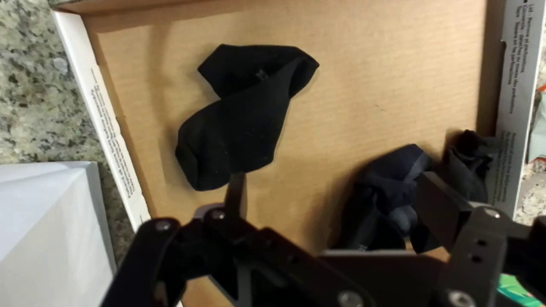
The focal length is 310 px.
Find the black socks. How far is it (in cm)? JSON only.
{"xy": [238, 128], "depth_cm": 27.6}
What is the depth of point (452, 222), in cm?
12.8
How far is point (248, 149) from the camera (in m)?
0.286
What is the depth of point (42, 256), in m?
0.188
